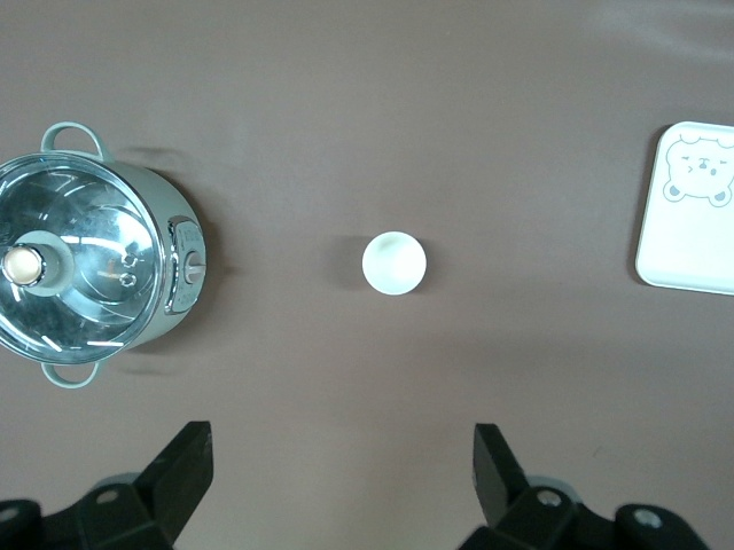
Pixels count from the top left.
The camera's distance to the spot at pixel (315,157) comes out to 24.1 in.
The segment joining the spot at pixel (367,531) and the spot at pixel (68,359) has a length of 18.9 in.
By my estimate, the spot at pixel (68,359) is 20.3 in from the camera.
